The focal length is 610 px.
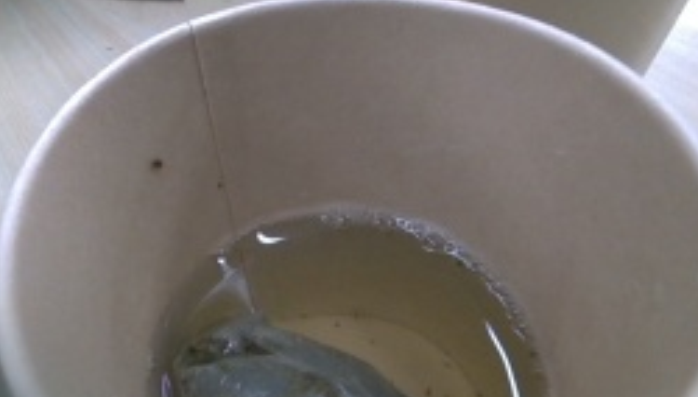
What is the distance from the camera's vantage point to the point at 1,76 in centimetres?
26.8

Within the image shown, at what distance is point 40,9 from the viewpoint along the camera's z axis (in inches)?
12.17

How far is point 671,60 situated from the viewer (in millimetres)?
292

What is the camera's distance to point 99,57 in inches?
11.04
